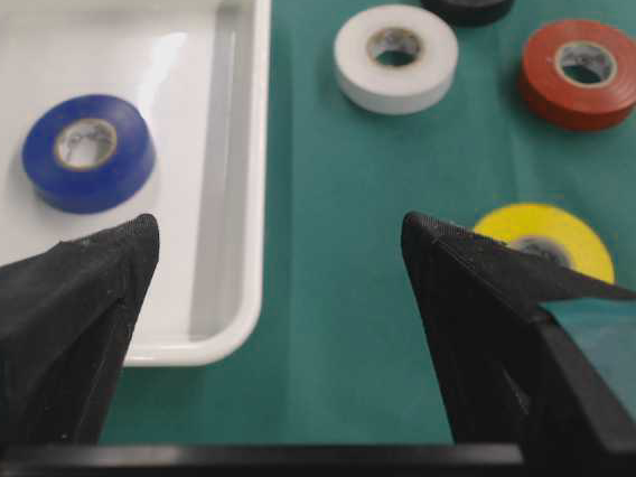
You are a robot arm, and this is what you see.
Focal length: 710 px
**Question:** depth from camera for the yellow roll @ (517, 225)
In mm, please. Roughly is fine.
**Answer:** 375 mm, roughly.

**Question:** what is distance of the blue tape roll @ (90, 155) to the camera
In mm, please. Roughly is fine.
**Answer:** Close to 432 mm.

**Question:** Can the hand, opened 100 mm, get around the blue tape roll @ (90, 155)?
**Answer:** Yep

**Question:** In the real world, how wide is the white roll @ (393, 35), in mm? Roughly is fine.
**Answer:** Best guess: 74 mm.

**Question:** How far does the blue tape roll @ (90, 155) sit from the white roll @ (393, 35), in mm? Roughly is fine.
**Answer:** Straight line: 207 mm.

